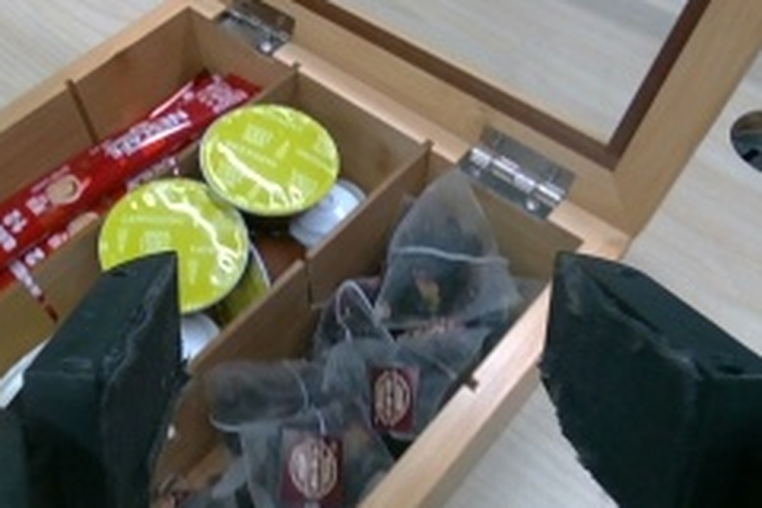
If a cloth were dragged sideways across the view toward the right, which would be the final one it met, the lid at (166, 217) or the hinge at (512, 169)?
the hinge
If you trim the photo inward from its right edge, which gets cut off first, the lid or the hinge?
the hinge
